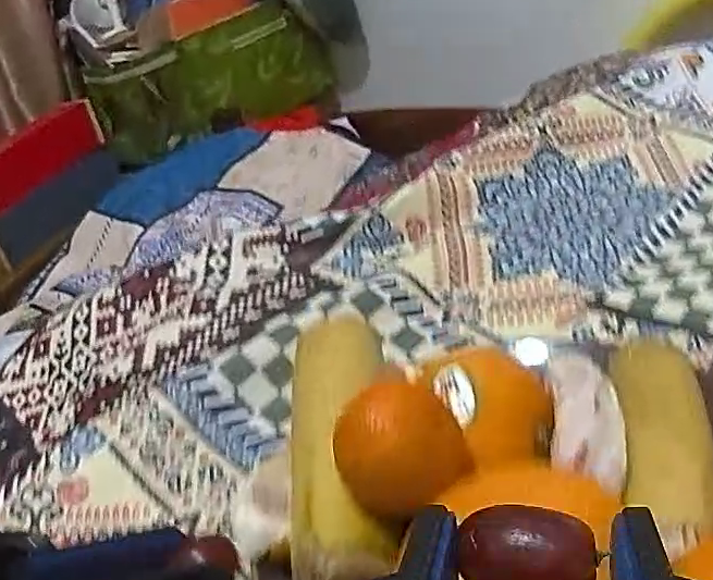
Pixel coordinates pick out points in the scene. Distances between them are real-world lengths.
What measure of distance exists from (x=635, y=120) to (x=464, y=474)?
35.8 centimetres

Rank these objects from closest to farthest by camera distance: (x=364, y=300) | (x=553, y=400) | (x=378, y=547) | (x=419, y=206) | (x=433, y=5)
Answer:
(x=378, y=547)
(x=553, y=400)
(x=364, y=300)
(x=419, y=206)
(x=433, y=5)

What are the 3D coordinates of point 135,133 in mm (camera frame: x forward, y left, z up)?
(1690, 597, 414)

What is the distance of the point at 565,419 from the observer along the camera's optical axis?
20.1 cm

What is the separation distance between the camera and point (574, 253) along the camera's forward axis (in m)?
0.370

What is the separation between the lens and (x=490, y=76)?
5.052 ft

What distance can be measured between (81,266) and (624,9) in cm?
113.1

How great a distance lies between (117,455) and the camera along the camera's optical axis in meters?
0.292

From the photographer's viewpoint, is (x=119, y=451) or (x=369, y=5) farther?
(x=369, y=5)

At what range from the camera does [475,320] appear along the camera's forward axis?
347mm

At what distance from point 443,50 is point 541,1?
29.4cm

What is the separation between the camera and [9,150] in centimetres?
101.8

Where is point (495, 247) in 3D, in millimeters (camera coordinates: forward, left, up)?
(384, -80, 25)

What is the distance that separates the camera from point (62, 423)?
1.133ft

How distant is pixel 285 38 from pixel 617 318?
1503mm

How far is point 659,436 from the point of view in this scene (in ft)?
0.648

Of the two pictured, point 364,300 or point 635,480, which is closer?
point 635,480
